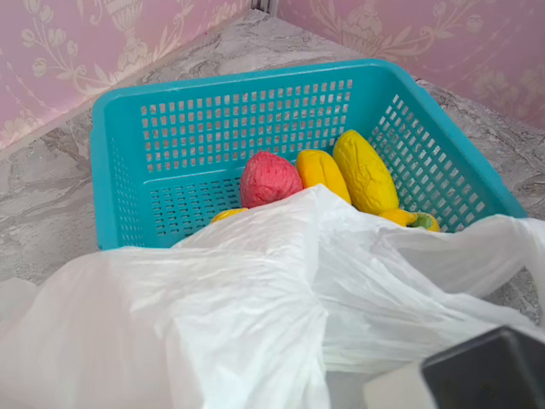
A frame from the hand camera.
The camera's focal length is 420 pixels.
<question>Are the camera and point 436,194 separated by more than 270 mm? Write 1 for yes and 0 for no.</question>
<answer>1</answer>
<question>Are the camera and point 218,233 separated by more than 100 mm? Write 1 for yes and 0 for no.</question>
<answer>1</answer>
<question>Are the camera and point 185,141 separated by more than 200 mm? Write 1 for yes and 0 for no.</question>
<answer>1</answer>
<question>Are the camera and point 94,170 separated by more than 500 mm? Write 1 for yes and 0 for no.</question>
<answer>0</answer>
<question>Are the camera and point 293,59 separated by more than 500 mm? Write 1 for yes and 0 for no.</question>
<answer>1</answer>
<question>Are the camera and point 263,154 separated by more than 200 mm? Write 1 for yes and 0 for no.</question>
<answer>1</answer>
